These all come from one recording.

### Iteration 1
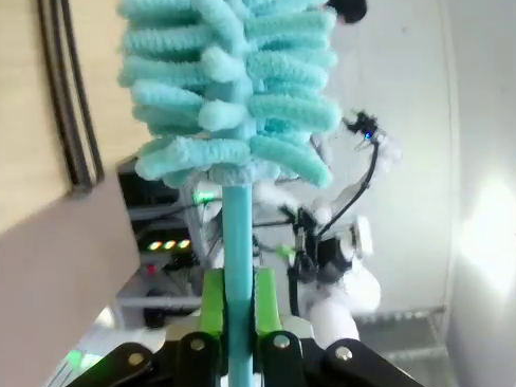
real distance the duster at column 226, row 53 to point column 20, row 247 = 0.63 m

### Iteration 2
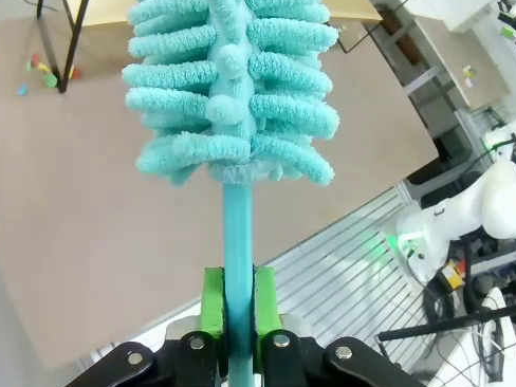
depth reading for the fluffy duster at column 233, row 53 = 0.10 m

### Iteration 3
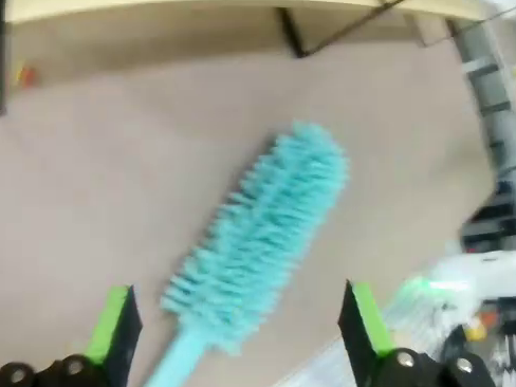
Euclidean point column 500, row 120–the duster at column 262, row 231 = 1.59 m
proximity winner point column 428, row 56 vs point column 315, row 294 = Point column 315, row 294
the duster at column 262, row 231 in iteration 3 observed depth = 0.42 m
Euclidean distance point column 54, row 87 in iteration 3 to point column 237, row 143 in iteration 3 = 0.22 m
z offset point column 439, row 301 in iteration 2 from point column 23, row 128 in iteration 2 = 0.54 m
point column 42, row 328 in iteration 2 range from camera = 0.45 m
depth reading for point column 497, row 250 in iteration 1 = 3.33 m
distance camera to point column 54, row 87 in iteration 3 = 0.35 m
